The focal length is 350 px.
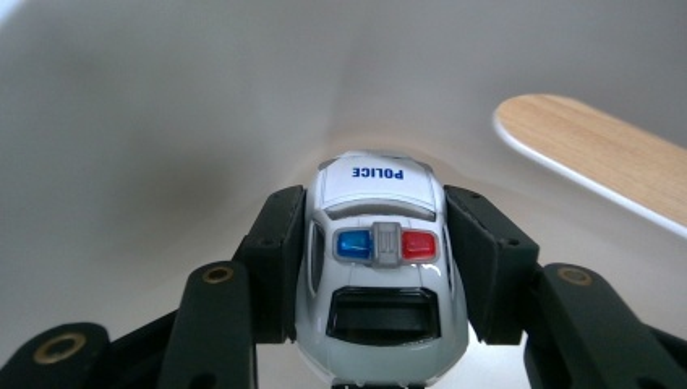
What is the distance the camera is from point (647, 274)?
16.2cm

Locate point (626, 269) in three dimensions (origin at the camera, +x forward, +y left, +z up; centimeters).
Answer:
(16.3, -13.3, -3.5)

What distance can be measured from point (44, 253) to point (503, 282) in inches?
8.49

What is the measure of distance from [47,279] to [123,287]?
0.134ft

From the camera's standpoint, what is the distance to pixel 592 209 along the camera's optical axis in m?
0.17

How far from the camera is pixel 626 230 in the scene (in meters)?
0.17

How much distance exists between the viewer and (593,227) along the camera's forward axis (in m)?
0.17

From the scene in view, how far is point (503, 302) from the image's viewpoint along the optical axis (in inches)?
2.85

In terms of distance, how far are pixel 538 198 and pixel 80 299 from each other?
9.17 inches

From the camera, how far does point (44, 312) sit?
0.17m

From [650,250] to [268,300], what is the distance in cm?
18.5

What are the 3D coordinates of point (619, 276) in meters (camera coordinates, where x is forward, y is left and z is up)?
(0.163, -0.129, -0.038)

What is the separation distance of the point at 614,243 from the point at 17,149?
31.5 centimetres

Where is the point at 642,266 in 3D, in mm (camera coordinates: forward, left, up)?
(163, -140, -33)

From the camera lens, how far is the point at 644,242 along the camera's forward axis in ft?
0.54

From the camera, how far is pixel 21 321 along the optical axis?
173 mm

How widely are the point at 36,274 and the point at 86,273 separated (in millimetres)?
26

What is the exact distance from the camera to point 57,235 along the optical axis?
18.1 centimetres
